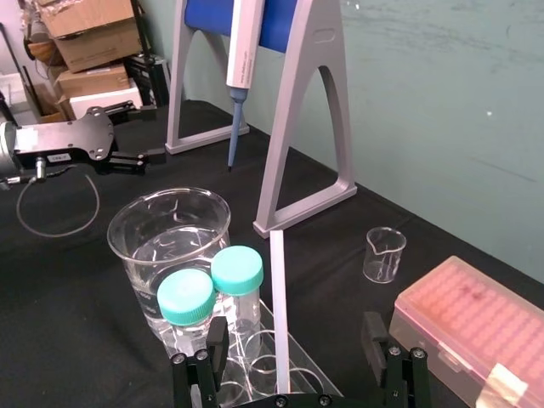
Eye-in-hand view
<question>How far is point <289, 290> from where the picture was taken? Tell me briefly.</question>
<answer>Point <289, 290> appears at a camera distance of 35.7 centimetres.</answer>
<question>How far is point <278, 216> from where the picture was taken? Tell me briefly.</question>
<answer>Point <278, 216> appears at a camera distance of 43.0 centimetres.</answer>
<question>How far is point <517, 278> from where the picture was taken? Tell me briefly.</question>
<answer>Point <517, 278> appears at a camera distance of 35.6 centimetres.</answer>
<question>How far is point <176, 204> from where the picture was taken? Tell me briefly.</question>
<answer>Point <176, 204> appears at a camera distance of 30.0 centimetres.</answer>
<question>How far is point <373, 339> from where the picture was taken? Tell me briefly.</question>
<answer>Point <373, 339> appears at a camera distance of 15.9 centimetres.</answer>
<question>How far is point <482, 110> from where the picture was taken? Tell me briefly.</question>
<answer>Point <482, 110> appears at a camera distance of 57.5 centimetres.</answer>
